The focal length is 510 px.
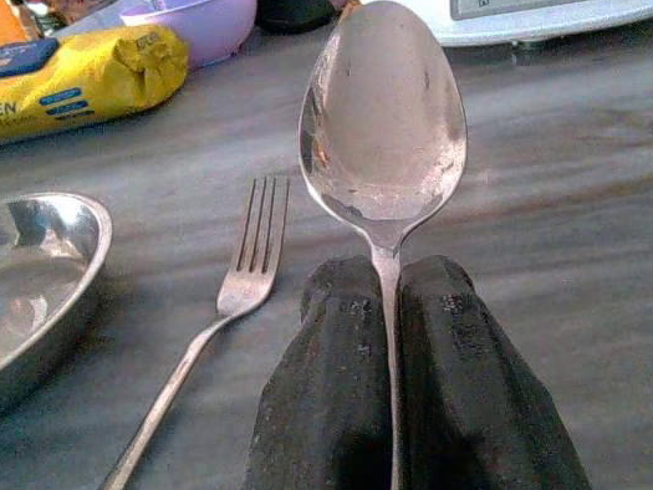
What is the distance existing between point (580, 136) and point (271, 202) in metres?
0.159

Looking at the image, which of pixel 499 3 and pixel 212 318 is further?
pixel 499 3

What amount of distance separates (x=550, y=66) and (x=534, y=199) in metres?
0.162

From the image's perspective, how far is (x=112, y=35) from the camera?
40.1 cm

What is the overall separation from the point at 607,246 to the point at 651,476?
0.290 ft

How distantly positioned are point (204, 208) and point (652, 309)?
8.22 inches

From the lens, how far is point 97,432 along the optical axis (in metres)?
0.166

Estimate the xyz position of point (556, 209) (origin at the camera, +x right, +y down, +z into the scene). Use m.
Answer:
(0.095, -0.015, 0.206)

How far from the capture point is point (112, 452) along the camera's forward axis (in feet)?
0.519

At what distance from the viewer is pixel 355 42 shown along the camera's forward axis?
0.126 metres

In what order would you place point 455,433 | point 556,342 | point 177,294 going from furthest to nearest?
point 177,294
point 556,342
point 455,433

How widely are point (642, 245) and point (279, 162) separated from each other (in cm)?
19.2

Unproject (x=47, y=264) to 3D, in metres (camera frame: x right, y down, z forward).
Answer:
(-0.134, 0.009, 0.243)

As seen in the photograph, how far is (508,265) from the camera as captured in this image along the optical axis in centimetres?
18.6

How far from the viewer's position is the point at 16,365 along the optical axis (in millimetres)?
165

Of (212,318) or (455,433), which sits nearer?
(455,433)

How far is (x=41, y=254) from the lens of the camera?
0.248 m

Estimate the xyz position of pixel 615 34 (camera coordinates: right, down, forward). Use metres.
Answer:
(0.202, -0.147, 0.349)

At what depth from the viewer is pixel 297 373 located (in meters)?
0.067

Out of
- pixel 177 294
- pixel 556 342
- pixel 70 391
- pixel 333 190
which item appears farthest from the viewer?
pixel 177 294

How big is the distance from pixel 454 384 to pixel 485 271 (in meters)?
0.131

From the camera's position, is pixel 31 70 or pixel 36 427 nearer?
pixel 36 427

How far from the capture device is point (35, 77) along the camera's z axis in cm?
39.9
